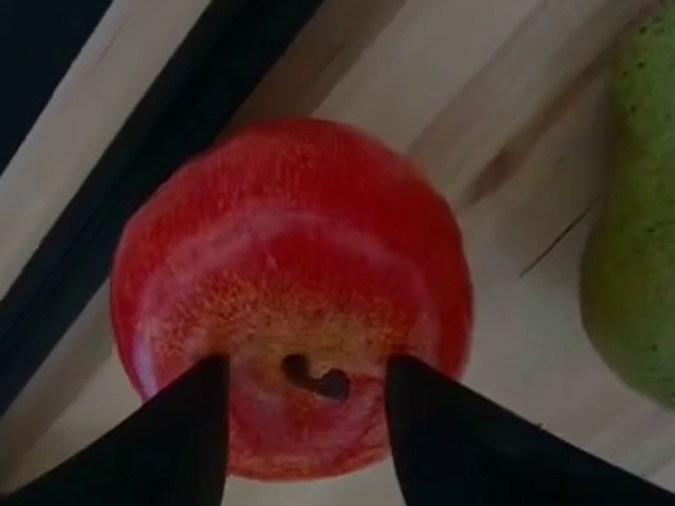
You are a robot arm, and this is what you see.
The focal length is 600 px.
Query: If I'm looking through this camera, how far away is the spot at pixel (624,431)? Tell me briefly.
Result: The spot at pixel (624,431) is at a depth of 0.199 m.
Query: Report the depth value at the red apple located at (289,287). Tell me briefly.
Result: The red apple located at (289,287) sits 0.101 m from the camera.
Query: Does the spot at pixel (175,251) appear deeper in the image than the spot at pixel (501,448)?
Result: Yes.
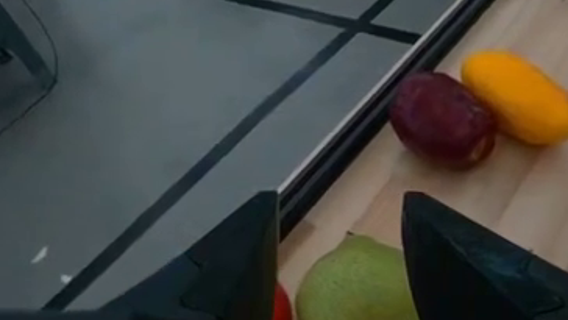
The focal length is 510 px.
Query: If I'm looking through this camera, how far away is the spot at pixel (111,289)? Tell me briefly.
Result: The spot at pixel (111,289) is at a depth of 1.496 m.
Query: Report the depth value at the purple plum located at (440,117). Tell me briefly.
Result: The purple plum located at (440,117) sits 0.371 m from the camera.
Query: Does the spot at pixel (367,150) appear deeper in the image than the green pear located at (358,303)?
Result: Yes.
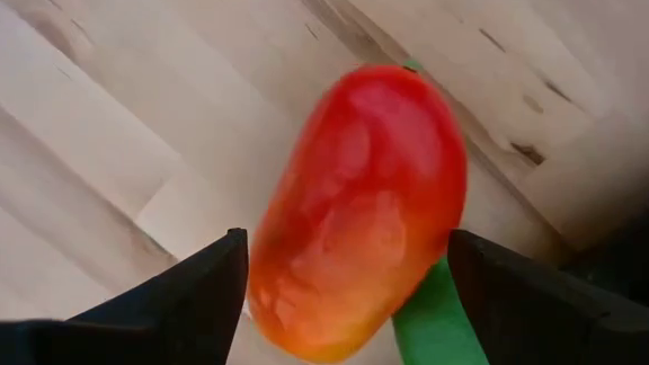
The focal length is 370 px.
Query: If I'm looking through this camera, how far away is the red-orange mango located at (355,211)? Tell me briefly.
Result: The red-orange mango located at (355,211) is at a depth of 0.101 m.
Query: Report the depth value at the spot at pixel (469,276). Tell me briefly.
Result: The spot at pixel (469,276) sits 0.096 m from the camera.
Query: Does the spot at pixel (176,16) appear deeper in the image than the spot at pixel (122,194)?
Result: No.
